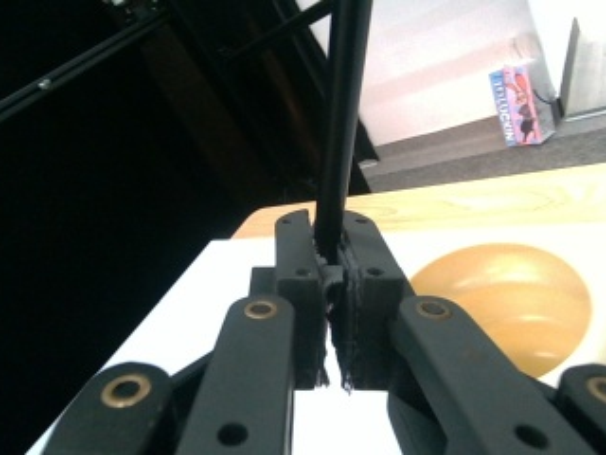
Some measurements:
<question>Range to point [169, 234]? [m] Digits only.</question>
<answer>1.34</answer>
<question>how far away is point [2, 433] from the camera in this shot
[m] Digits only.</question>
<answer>0.96</answer>
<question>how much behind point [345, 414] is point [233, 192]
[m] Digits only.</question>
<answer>1.26</answer>
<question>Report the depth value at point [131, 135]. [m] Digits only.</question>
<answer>1.25</answer>
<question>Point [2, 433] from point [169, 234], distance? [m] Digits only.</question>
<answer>0.67</answer>
